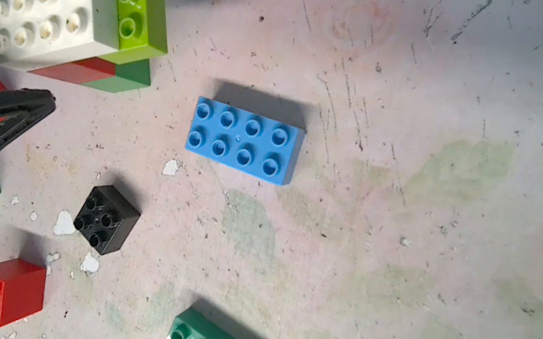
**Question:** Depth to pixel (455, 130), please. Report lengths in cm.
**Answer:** About 23.5cm from the camera.

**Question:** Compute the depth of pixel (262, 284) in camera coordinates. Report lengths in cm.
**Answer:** About 26.3cm from the camera.

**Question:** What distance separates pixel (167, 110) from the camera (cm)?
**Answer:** The camera is 28.2cm from pixel (167, 110).

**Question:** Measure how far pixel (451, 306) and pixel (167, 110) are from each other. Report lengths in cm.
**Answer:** I'd say 19.7cm.

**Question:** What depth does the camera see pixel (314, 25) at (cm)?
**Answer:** Roughly 25.4cm.

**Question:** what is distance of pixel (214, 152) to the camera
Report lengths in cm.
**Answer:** About 24.7cm from the camera.

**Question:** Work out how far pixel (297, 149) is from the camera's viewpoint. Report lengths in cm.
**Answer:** 24.9cm or so.

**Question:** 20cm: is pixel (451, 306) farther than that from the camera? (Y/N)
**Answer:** Y

